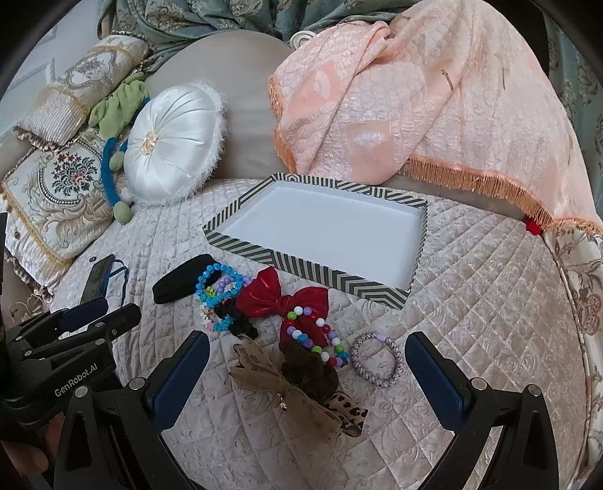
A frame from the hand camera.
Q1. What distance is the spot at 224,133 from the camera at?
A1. The camera is 19.7 inches from the spot at 224,133.

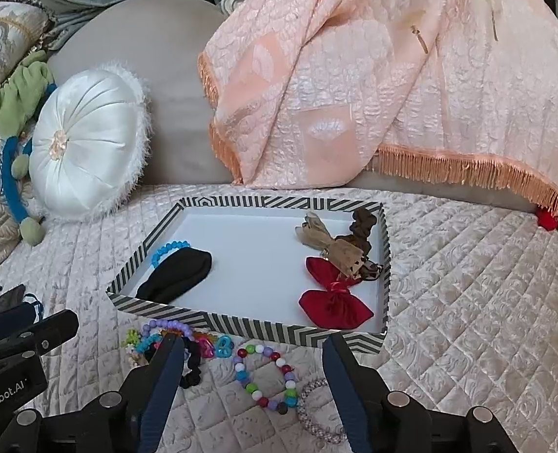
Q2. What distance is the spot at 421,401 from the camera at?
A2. The camera is 8.5 inches from the spot at 421,401.

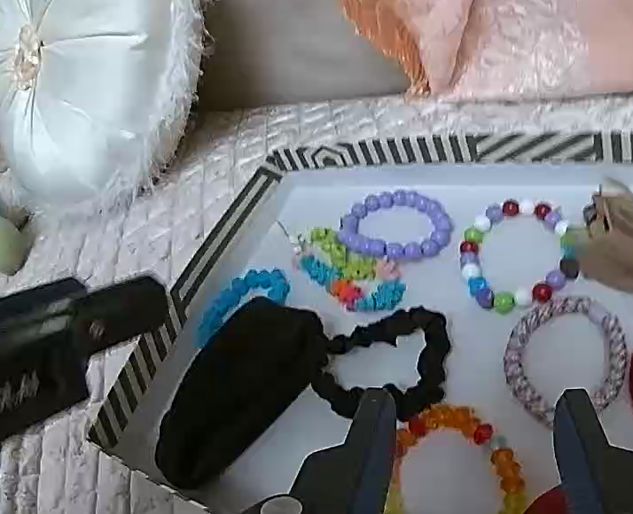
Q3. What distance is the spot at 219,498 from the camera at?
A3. The camera is 9.5 inches from the spot at 219,498.

